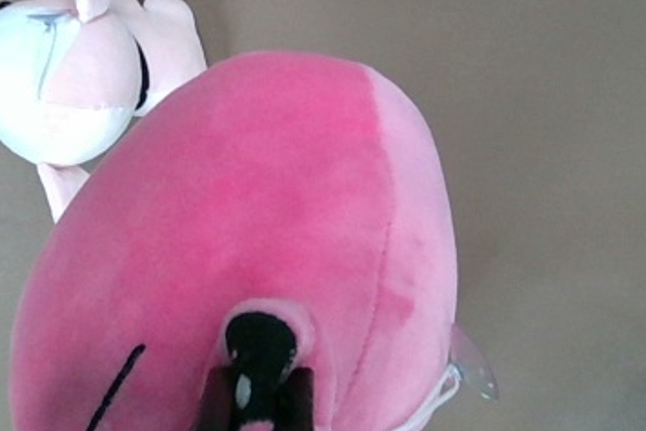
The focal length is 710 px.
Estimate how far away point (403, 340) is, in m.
0.202
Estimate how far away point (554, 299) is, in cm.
67.3
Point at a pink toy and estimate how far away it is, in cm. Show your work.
Pixel: (279, 191)
Opposite edges: (27, 286), (453, 240)
Apparent size = sqrt((453 - 27)^2 + (286 - 240)^2) = 428 px
Real size ≈ 13.4 cm
Distance from the camera = focal length * real size / apparent size = 710 * 13.4 / 428 = 22.2 cm
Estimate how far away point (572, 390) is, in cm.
71.6
